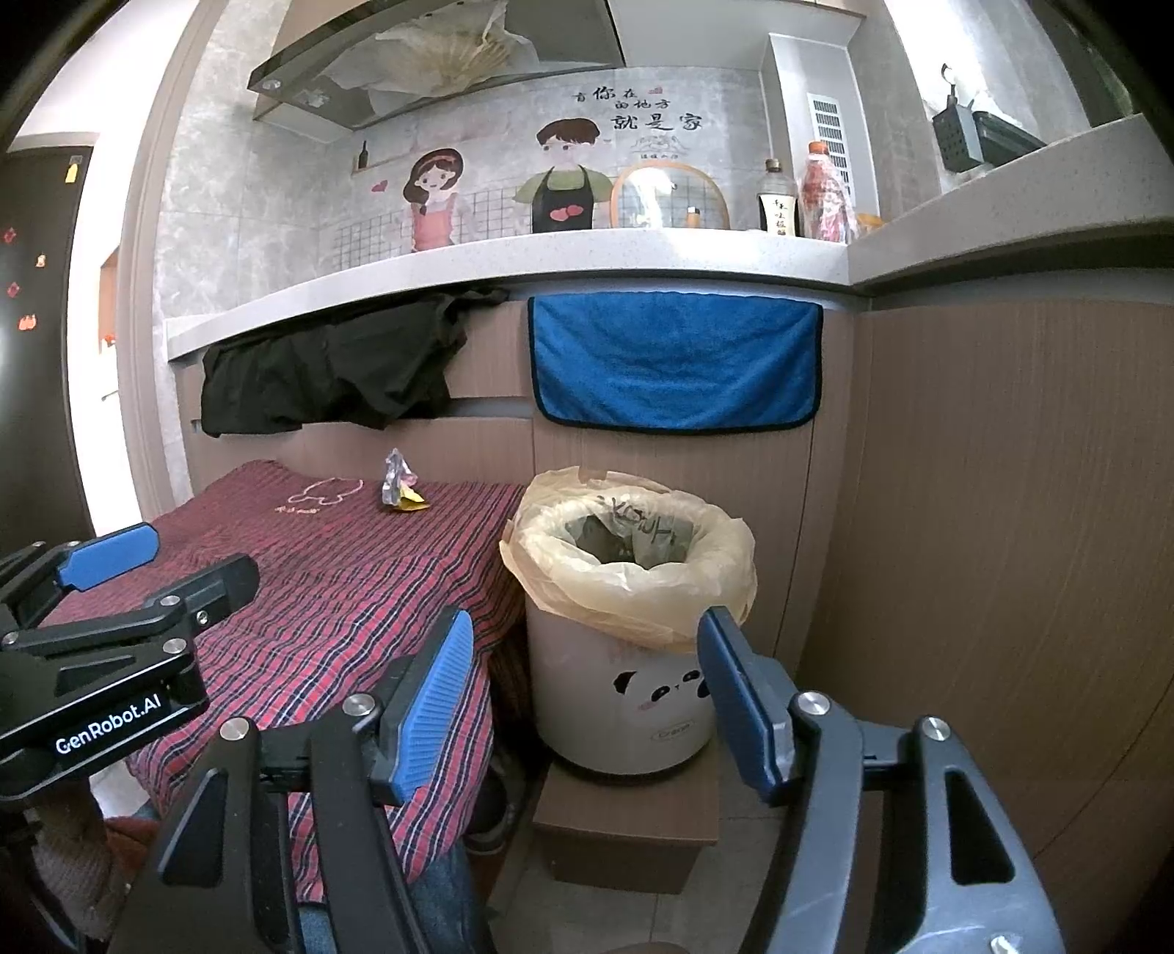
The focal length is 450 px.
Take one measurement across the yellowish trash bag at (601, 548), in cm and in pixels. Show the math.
True span ~ 24.5 cm
Edges: (512, 519), (753, 599)
Span in pixels = sqrt((753 - 512)**2 + (599 - 519)**2) = 254 px
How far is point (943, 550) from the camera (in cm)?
28.0
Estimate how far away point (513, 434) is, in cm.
60.2
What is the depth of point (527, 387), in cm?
57.8
